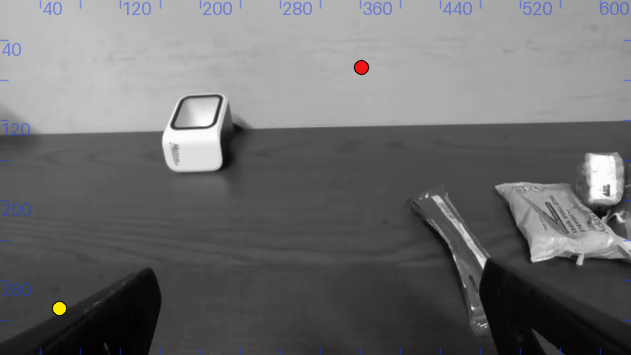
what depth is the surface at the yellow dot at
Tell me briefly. 0.294 m.
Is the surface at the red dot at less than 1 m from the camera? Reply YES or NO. YES
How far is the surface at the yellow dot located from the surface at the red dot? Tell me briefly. Just about 0.518 m.
